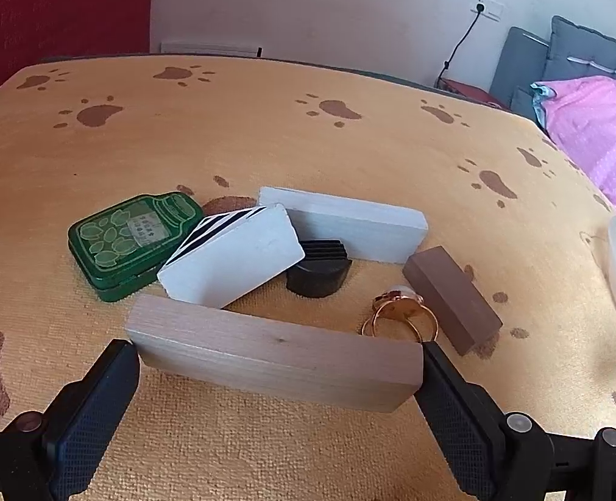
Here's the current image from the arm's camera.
Query: Distance of the spot at pixel 562,303 from the lens?
Result: about 22 centimeters
Query: Distance of the spot at pixel 68,182 from the lens?
Result: about 20 centimeters
Query: Distance of the spot at pixel 164,122 from the lens?
Result: about 27 centimeters
